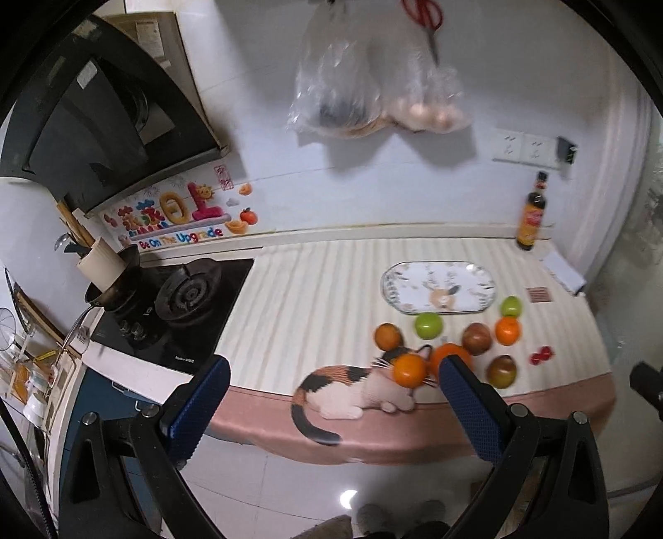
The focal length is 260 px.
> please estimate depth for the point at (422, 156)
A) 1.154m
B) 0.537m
B) 0.537m
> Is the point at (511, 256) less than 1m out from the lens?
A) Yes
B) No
A) Yes
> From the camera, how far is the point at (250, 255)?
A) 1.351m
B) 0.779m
B) 0.779m
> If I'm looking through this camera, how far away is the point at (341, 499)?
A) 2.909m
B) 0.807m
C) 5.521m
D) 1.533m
B) 0.807m
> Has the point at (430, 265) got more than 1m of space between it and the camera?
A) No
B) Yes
A) No
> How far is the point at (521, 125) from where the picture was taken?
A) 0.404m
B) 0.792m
A) 0.404m
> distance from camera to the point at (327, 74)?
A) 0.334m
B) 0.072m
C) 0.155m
A) 0.334m
